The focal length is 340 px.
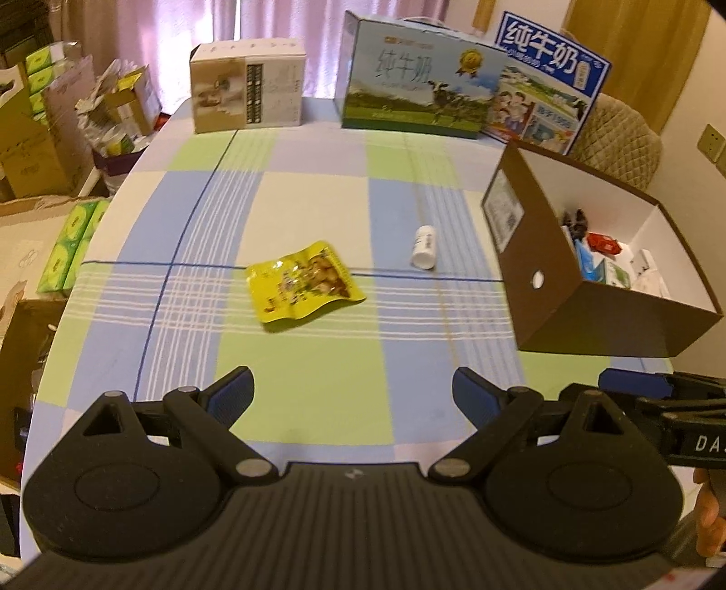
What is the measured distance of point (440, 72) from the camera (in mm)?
473

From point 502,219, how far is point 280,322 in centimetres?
29.3

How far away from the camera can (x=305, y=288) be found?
322 millimetres

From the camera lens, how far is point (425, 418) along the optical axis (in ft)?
0.888

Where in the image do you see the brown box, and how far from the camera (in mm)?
(590, 313), 263 mm

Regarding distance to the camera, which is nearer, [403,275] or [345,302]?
[345,302]

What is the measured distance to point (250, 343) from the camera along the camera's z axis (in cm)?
29.0

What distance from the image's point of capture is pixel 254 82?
43.9 centimetres

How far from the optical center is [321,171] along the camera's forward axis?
0.457 m

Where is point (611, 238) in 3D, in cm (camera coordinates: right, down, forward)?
(46.8, -9.3, 48.1)

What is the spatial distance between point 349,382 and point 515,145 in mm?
340

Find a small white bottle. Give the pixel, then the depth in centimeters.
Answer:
(424,248), 35.6 centimeters

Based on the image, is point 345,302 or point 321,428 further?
point 345,302

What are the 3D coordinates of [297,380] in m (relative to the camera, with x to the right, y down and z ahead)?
(-0.048, 0.077, 0.276)

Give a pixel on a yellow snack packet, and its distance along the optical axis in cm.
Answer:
(304, 282), 32.2 cm

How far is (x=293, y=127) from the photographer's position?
1.719ft

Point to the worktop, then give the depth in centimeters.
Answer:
(318, 400), 26.8 centimeters

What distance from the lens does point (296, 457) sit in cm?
23.6

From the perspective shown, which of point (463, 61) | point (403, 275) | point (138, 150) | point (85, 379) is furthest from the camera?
point (138, 150)

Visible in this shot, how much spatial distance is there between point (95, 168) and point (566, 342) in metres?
1.342

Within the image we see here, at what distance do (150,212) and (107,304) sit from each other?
0.140 m
